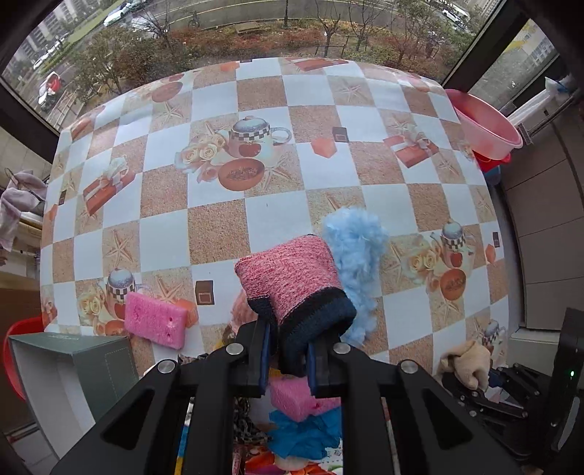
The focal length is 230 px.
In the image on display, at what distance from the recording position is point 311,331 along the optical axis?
3.34 inches

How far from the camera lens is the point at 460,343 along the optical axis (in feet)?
0.718

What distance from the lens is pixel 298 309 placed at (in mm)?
88

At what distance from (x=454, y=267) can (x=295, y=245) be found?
0.826 ft

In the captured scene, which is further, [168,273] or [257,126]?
[257,126]

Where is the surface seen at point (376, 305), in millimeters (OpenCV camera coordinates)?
(98, 61, 224)

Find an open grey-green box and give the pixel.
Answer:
(77,373)

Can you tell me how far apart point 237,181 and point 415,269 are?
229 millimetres

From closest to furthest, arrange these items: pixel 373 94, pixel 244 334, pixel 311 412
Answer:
pixel 244 334 → pixel 311 412 → pixel 373 94

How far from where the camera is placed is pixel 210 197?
0.233 meters

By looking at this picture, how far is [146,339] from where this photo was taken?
0.671ft

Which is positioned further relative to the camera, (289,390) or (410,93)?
(410,93)

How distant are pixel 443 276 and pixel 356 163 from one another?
181mm

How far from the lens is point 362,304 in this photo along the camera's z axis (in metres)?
0.187

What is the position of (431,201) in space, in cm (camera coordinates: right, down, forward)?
(19.3, -6.3, 24.7)

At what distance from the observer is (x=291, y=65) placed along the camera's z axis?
0.258 m

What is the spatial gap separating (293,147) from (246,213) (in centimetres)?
9.8

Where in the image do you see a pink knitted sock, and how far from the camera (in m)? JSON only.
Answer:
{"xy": [292, 278], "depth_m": 0.097}

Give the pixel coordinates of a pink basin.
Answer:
[485, 124]

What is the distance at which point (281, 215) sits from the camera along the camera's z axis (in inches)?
9.22
